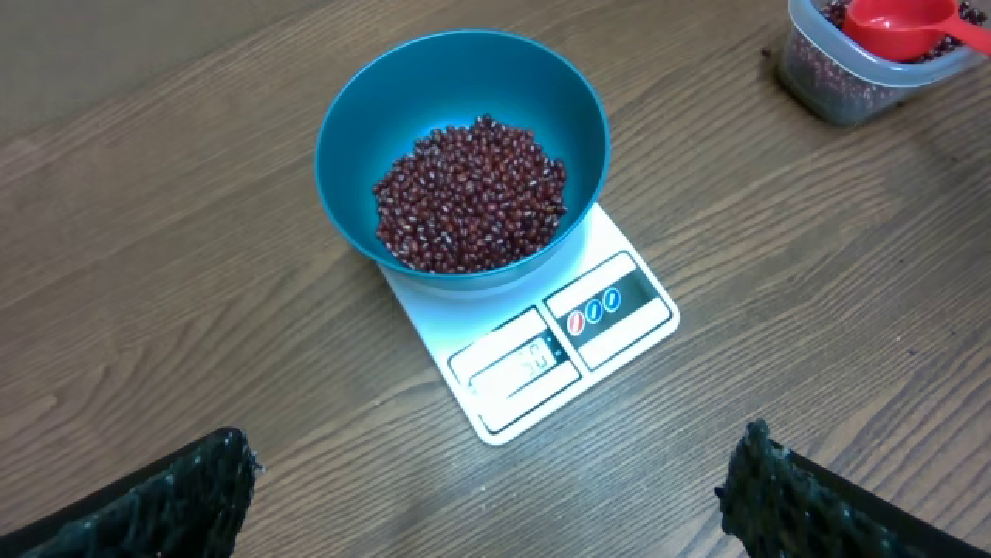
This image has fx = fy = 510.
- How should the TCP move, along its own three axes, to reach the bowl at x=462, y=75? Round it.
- 2cm left, 5cm up and 29cm forward
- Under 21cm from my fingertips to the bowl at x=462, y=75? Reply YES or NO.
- NO
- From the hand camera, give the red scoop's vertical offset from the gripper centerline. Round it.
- 8cm up
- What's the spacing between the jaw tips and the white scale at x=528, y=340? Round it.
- Approximately 23cm
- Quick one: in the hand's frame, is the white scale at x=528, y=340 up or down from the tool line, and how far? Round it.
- 10cm down
